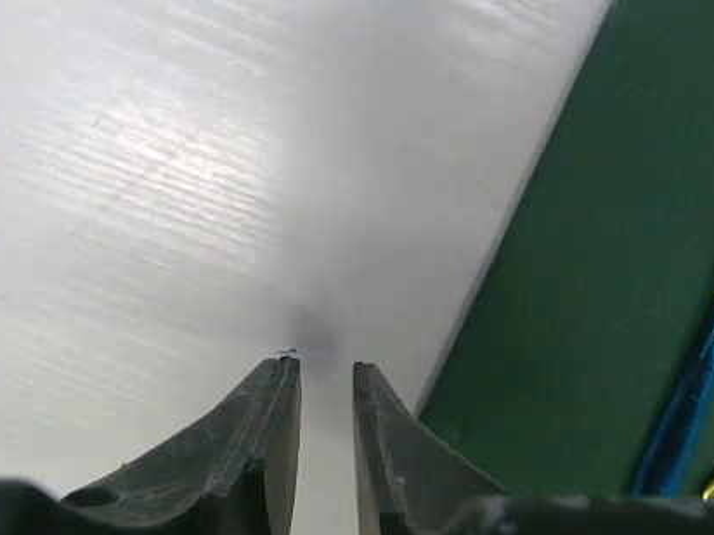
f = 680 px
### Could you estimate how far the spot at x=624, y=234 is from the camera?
It's about 14.8 centimeters away.

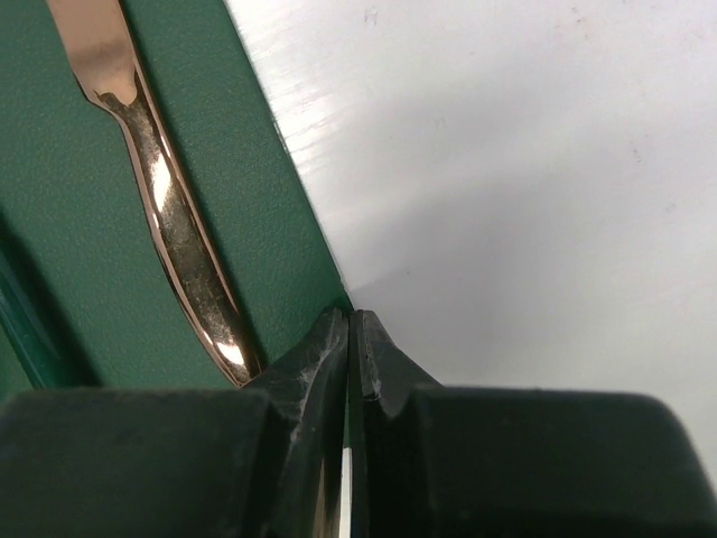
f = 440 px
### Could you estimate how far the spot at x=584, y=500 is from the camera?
It's about 2.9 centimeters away.

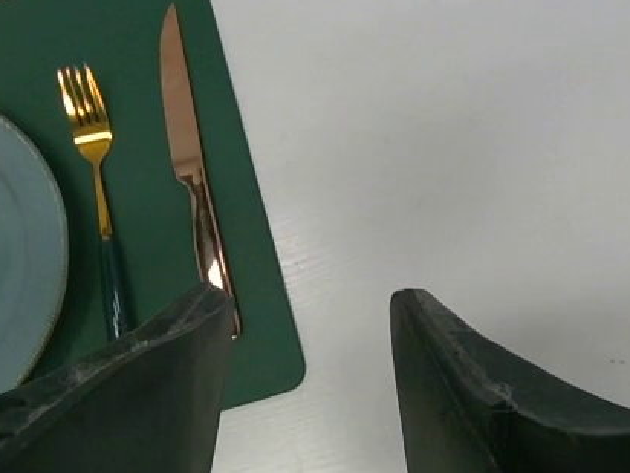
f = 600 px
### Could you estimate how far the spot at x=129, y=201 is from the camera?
It's about 37.3 centimeters away.

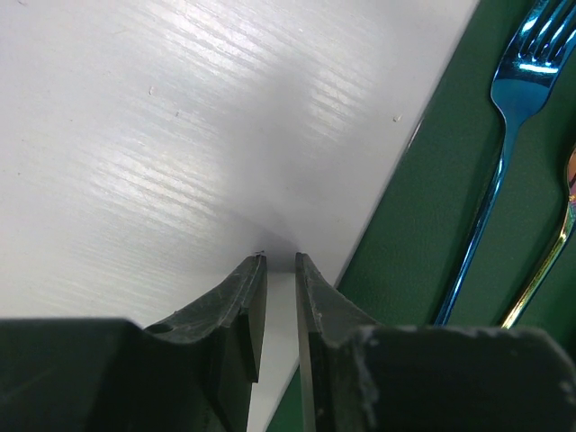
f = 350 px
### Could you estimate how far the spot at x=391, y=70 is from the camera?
It's about 12.7 centimeters away.

